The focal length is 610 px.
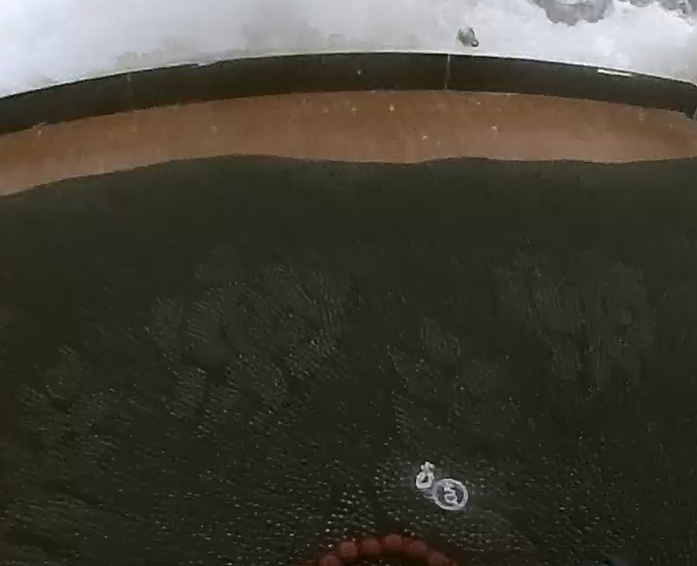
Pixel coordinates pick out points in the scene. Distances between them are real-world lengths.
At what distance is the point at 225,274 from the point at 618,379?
190 millimetres

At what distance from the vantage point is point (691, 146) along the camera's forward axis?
148.5 cm

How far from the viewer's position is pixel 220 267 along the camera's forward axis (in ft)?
0.972

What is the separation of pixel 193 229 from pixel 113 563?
18.6 centimetres

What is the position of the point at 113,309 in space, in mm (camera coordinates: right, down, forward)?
(-110, 10, 273)

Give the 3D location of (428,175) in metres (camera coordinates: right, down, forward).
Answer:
(0.049, -0.067, 0.371)

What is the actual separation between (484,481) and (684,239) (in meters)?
0.232

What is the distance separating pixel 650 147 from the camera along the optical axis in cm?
144.3

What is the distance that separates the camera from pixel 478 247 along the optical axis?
31.7cm

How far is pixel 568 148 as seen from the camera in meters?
1.372

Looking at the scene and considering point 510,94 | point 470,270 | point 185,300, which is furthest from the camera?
point 510,94

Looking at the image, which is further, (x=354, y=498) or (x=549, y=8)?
(x=549, y=8)

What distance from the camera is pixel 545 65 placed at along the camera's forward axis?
1520mm

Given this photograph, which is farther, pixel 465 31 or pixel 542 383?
pixel 465 31

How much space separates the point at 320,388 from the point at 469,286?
0.315ft

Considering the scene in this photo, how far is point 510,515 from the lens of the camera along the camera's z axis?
0.658 ft

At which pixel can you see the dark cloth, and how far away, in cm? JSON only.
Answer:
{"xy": [229, 364], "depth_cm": 24.9}

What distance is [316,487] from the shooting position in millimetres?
207
